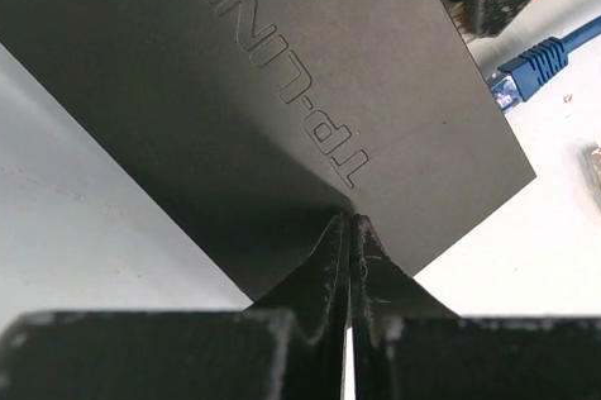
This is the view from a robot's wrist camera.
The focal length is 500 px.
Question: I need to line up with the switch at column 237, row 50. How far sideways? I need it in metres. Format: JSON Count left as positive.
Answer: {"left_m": 0.030}

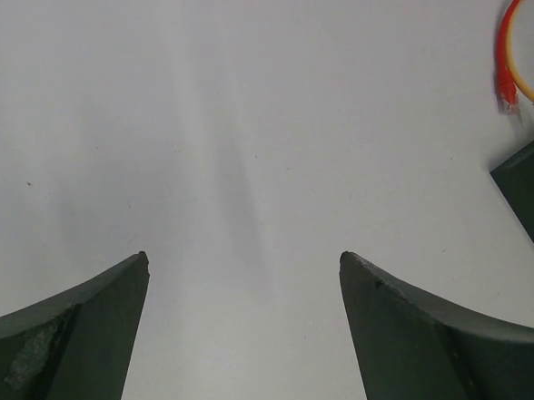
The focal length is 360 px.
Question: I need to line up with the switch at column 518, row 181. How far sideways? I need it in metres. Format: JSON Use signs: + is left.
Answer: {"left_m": -0.243}

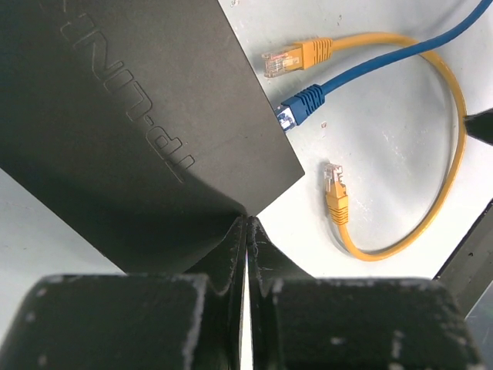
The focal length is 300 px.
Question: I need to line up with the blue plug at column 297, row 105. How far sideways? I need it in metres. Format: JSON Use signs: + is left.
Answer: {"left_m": -0.029}

